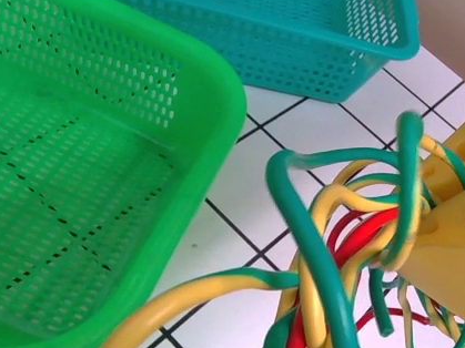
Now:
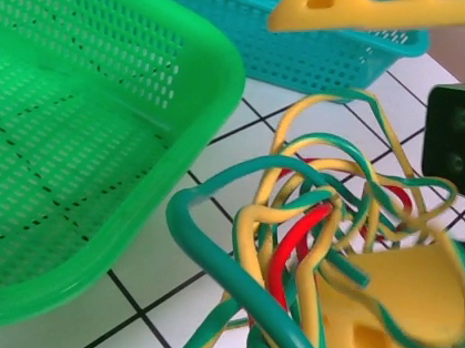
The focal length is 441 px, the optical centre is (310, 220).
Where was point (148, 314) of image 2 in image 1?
[173, 334]
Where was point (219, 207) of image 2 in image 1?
[228, 222]
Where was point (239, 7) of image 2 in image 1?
[231, 22]
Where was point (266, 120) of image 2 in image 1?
[264, 127]
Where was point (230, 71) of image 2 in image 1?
[231, 92]
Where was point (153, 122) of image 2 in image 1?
[156, 141]
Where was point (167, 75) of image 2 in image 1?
[166, 97]
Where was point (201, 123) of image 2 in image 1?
[209, 154]
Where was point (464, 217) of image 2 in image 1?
hidden
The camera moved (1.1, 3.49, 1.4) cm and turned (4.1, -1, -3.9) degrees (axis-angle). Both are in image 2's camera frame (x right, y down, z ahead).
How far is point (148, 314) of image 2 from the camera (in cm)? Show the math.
Same point in image 1: (173, 334)
Lens distortion: small
Without the rotation = (173, 334) rotated by (-4.1, 1, 3.9) degrees = (170, 358)
Parallax in y = 358 - 314 = 44 px
Pixels from centre = 358 - 220 = 138 px
Depth = (focal length * move down - pixels from centre * move ahead) / parallax = (441 * 3.49 - 138 * 1.4) / 44 = (1539.09 - 193.2) / 44 = 1345.89 / 44 = 30.6 cm
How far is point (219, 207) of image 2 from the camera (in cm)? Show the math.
Same point in image 1: (228, 222)
Lens distortion: small
Without the rotation = (228, 222) rotated by (-4.1, 1, 3.9) degrees = (235, 248)
Parallax in y = 248 - 207 = 41 px
Pixels from centre = 248 - 220 = 28 px
Depth = (focal length * move down - pixels from centre * move ahead) / parallax = (441 * 3.49 - 28 * 1.4) / 41 = (1539.09 - 39.2) / 41 = 1499.89 / 41 = 36.6 cm
